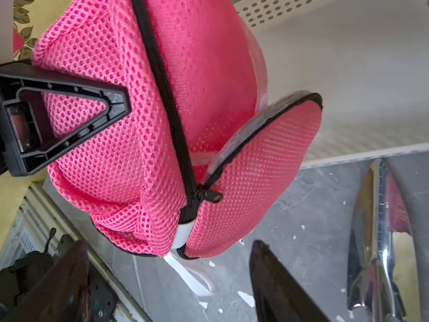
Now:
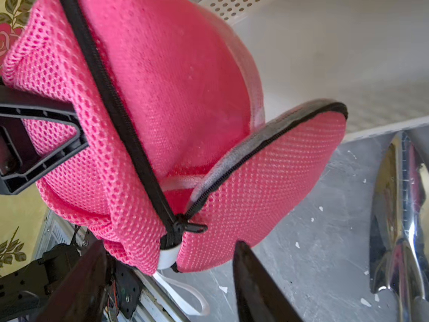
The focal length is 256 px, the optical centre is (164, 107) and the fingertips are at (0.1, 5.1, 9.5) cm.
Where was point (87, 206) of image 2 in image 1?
[98, 192]
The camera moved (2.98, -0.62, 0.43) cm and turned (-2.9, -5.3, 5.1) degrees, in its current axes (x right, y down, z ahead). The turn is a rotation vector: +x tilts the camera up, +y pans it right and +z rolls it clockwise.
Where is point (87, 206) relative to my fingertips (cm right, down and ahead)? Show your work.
Match in image 1: (98, 192)
Lens distortion: small
With the camera's turn undone = (98, 192) rotated by (2.9, 5.3, -5.1) degrees = (130, 181)
Parallax in x = 130 - 87 = 43 px
Pixels from centre = 130 - 164 = -34 px
Depth = (focal length * move right - pixels from centre * move ahead) / parallax = (256 * 2.98 - (-34) * 0.43) / 43 = (762.88 - (-14.62)) / 43 = 777.5 / 43 = 18.1 cm
Right of the camera: about -5.5 cm
Down from the camera: about 6.5 cm
Offset = (right, down, depth) - fingertips = (-5.5, 6.5, 18.1) - (0.1, 5.1, 9.5) = (-5.6, 1.4, 8.6) cm
Between the fingers? no
